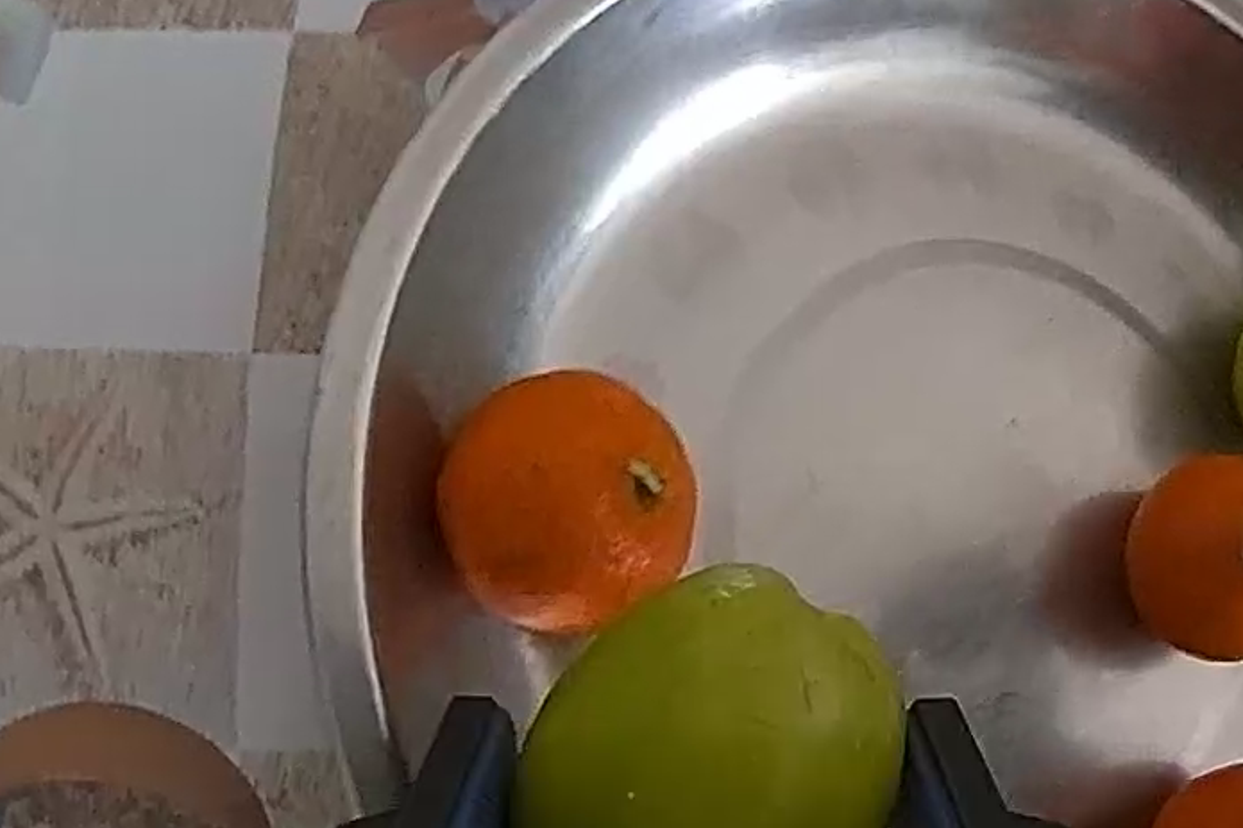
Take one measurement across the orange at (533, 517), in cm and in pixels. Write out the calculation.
Real span ≈ 3.5 cm
Edge pixels: (454, 568), (673, 430)
Span in pixels = √((673 - 454)² + (568 - 430)²) = 259 px
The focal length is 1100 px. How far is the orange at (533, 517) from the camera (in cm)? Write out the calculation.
Depth = focal length · real span / span in pixels = 1100 · 3.5 / 259 = 14.9 cm
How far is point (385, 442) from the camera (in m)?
0.137
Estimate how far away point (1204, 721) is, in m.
0.189
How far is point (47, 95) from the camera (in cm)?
16.4
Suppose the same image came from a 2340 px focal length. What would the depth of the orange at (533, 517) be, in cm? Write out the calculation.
Depth = focal length · real span / span in pixels = 2340 · 3.5 / 259 = 31.6 cm
